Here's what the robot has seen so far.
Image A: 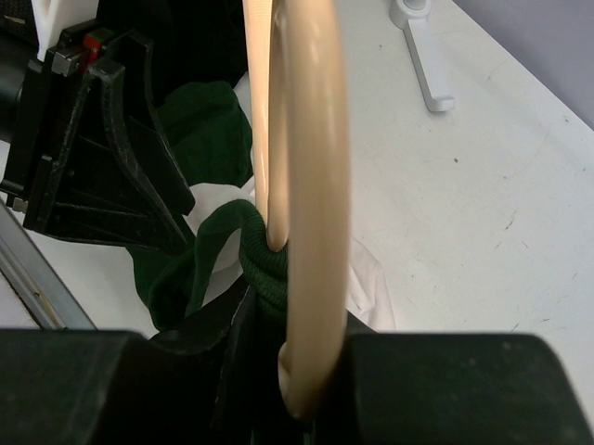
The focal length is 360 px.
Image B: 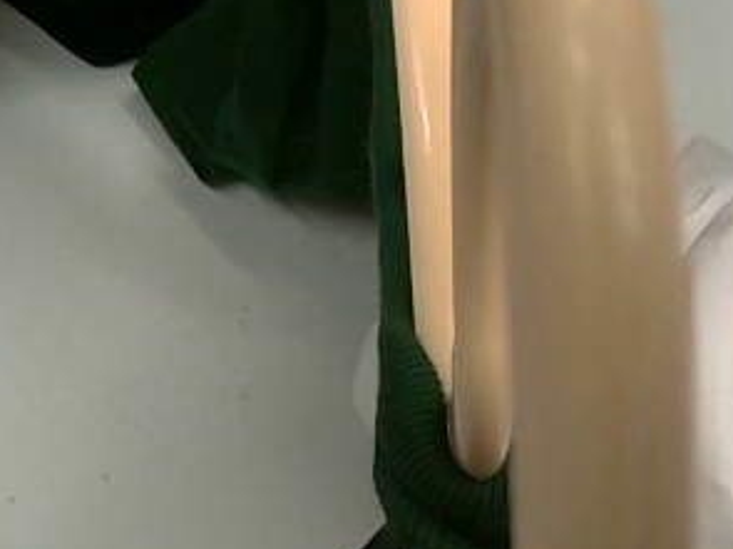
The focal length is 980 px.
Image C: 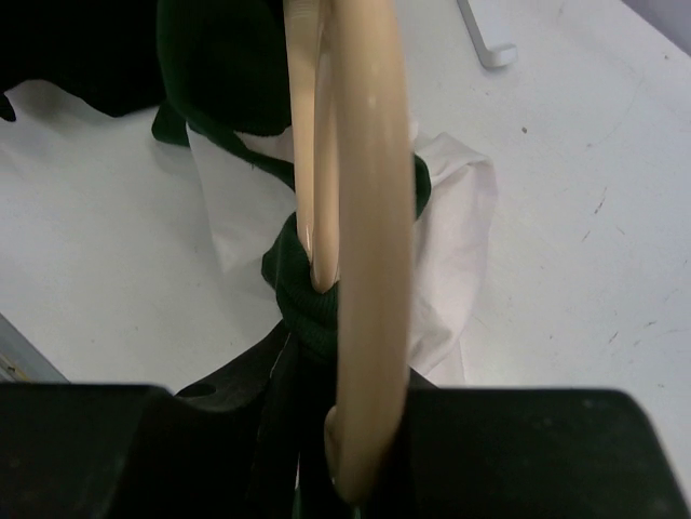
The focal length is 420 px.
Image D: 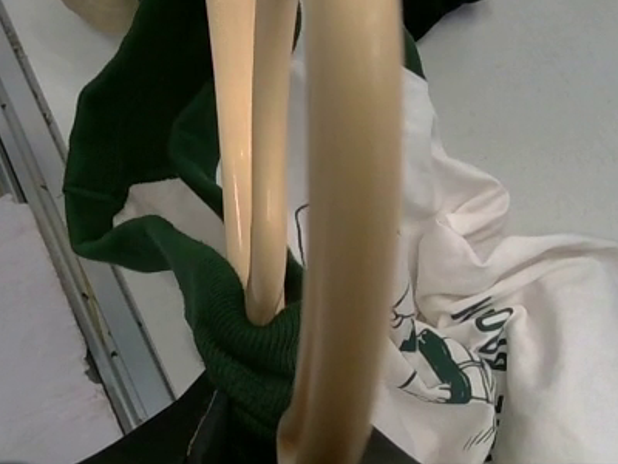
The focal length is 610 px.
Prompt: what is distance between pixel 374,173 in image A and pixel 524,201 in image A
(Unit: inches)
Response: Approximately 8.5 inches

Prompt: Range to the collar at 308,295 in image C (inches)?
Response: Approximately 4.3 inches

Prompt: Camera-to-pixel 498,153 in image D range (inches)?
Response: Approximately 19.2 inches

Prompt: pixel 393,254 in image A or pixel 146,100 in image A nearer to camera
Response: Pixel 146,100 in image A

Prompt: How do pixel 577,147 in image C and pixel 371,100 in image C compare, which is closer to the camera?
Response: Pixel 371,100 in image C

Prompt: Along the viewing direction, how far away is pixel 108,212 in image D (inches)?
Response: Approximately 8.9 inches

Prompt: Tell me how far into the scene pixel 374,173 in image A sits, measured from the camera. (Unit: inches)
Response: Approximately 19.0 inches

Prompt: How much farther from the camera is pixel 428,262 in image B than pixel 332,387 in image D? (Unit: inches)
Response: 2.2 inches

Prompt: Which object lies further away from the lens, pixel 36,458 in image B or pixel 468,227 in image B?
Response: Pixel 36,458 in image B

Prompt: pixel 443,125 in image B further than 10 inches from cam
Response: No

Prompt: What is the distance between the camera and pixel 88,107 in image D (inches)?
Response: Approximately 8.4 inches

